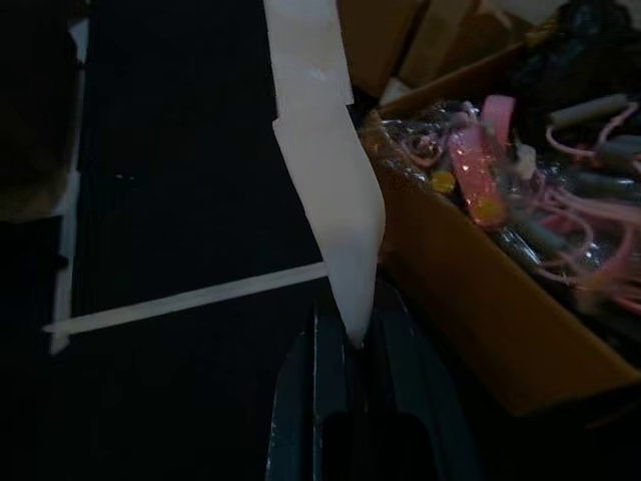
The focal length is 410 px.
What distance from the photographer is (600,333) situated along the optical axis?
1.590ft

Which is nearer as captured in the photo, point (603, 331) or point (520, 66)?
point (603, 331)

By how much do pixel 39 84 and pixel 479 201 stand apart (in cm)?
103.2

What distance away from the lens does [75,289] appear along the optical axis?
2.795 feet

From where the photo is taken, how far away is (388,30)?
0.96 m

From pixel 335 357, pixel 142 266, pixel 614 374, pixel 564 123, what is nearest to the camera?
pixel 335 357

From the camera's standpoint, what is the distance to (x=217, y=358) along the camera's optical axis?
76.6 cm

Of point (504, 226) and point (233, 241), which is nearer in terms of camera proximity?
point (504, 226)

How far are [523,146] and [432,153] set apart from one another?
0.15 m

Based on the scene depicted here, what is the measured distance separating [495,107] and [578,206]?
0.19 m

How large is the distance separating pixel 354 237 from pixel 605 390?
54.7 cm

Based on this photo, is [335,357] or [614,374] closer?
[335,357]

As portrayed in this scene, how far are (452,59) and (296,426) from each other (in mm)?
980

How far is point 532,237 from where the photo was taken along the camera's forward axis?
0.52 metres

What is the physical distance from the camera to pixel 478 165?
520 mm

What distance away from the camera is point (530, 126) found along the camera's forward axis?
63.3 centimetres

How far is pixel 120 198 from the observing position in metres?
0.98

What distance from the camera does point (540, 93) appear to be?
0.64 m

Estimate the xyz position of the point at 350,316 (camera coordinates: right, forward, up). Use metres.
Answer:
(0.006, 0.082, -0.016)

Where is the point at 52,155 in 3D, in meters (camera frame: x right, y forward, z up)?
(-0.637, 0.975, 0.190)

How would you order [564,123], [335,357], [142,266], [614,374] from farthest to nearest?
1. [142,266]
2. [564,123]
3. [614,374]
4. [335,357]

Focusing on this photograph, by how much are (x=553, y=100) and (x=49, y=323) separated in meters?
0.98

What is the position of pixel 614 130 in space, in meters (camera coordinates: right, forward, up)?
(0.410, 0.578, 0.147)
